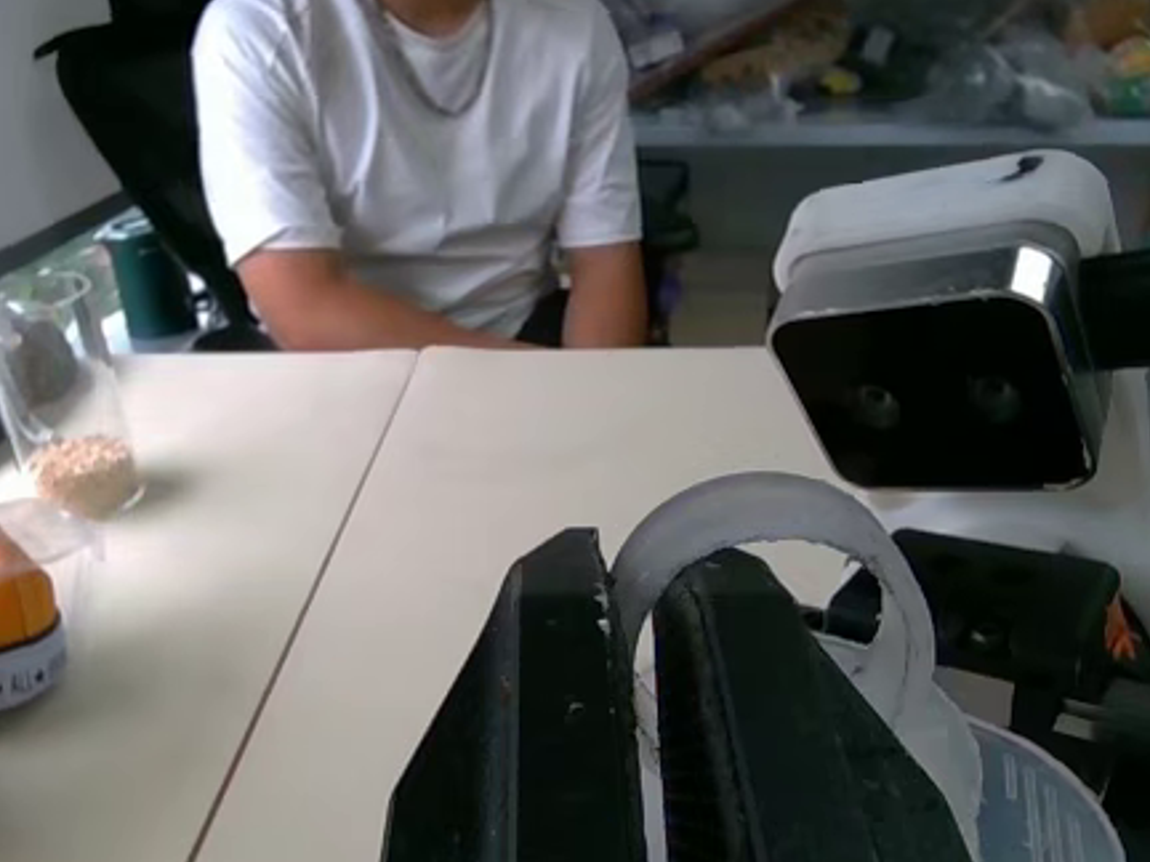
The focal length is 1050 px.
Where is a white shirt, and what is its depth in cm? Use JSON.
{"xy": [448, 214], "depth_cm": 101.6}
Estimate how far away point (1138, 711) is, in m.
0.149
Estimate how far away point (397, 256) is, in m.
1.027
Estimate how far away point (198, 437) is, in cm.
63.7
